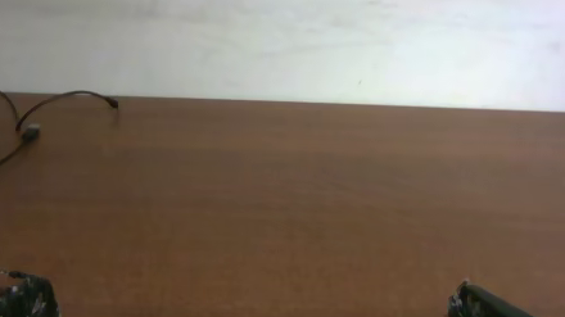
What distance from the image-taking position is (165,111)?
0.579 meters

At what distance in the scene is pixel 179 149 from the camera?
1.603 feet

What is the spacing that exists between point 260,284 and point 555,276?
0.241 m

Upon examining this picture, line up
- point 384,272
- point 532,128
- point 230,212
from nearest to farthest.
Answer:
point 384,272 < point 230,212 < point 532,128

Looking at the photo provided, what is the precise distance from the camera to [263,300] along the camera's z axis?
30.6 centimetres

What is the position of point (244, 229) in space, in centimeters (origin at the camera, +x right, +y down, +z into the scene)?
(-3.4, 6.3, 37.3)

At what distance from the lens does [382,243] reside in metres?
0.370

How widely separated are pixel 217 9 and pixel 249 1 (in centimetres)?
4.5

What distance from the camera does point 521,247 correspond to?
37.7 cm

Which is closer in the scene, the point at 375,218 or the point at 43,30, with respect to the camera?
the point at 375,218

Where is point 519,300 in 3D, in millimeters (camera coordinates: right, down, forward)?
(179, 108, 323)

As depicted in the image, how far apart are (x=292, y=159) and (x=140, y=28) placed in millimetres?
291

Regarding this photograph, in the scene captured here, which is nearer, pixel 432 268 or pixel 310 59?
pixel 432 268

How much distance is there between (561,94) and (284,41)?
1.390 feet

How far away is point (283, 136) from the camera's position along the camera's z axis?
20.85 inches

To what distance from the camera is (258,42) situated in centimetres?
58.7

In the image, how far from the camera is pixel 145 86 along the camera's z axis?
61.5cm

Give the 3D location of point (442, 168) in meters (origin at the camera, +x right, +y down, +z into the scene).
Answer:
(0.183, 0.012, 0.486)

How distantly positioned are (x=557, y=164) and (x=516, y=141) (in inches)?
2.38

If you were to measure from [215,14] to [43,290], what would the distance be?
531 millimetres

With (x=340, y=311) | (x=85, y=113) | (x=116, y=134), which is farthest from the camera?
(x=85, y=113)

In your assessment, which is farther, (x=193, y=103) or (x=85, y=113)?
(x=193, y=103)

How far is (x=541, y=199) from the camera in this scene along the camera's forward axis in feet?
1.454
